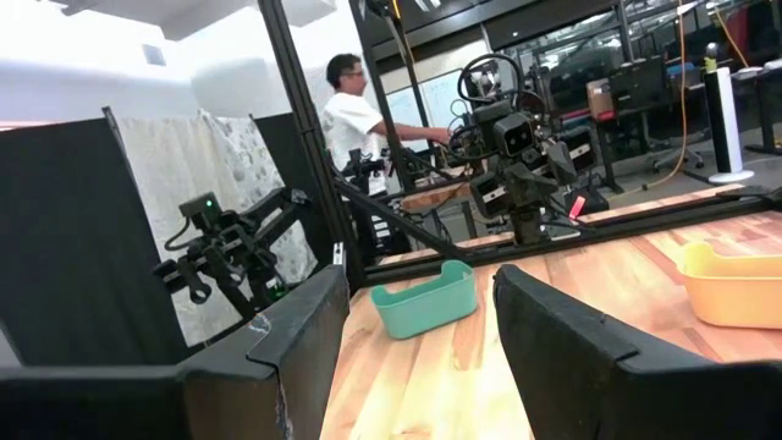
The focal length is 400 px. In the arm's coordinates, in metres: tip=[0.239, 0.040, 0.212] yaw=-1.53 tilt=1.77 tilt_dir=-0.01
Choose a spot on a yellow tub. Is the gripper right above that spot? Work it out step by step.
Yellow tub: pixel (734, 282)
Where the gripper would land: below the image
Gap right in the image ≈ 0.276 m
Gap up in the image ≈ 0.250 m
Image right, in the arm's axes = (cos(yaw), sin(yaw)) = (cos(-1.53), sin(-1.53)) = (0.041, -0.999)
Image up, in the arm's axes = (-sin(yaw), cos(yaw)) = (0.999, 0.041)
Move = gap right × image right + gap up × image up = 0.276 × (0.041, -0.999) + 0.250 × (0.999, 0.041) = (0.261, -0.265) m
Target = tip + move = (0.239, 0.040) + (0.261, -0.265) = (0.500, -0.225) m
Length of the move = √(0.261² + (-0.265)²) = 0.372 m
Lined up (within 0.02 m)? 0.372 ≥ 0.02, so no
